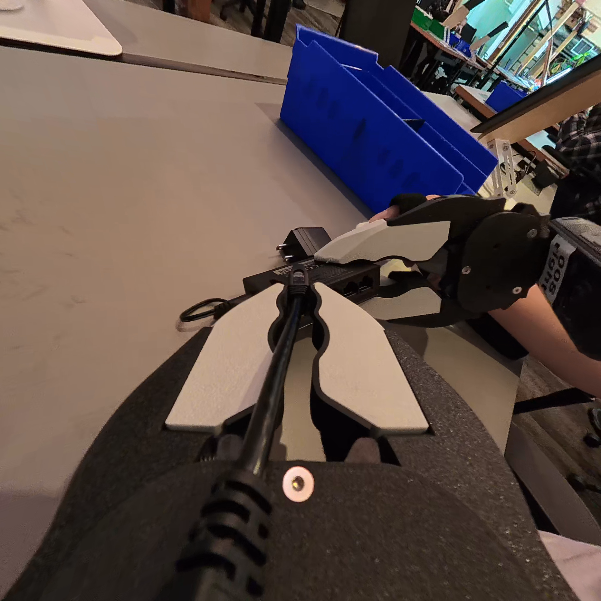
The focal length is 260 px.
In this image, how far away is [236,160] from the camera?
0.299m

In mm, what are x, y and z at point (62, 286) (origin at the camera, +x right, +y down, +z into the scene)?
(-145, -9, 159)

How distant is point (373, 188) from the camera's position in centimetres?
35.0

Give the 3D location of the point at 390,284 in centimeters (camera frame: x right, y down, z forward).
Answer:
(7.3, -1.3, 20.9)

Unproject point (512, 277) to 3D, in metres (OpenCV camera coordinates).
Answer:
(0.148, -0.017, 0.181)

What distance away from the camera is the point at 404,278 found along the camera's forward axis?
20.4 centimetres

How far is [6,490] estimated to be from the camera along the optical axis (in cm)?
11.0

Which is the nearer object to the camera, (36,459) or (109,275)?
(36,459)

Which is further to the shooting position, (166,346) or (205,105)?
(205,105)

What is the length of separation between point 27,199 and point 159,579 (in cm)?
24.3

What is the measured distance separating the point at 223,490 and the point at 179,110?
1.259ft

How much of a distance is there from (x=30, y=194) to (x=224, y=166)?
0.165m

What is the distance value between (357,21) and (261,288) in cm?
126.8

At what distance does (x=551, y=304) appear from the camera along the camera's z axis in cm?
15.8

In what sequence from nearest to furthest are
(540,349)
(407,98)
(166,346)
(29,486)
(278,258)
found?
(29,486) < (166,346) < (278,258) < (540,349) < (407,98)

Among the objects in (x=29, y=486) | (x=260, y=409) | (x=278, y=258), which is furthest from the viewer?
(x=278, y=258)

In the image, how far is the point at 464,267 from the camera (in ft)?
0.594

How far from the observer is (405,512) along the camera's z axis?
0.046 m

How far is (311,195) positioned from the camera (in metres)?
0.327

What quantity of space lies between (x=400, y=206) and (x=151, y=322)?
0.193 m

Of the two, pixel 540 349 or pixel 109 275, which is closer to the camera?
pixel 109 275

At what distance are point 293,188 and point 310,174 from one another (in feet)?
0.177

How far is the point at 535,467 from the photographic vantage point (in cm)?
39.5
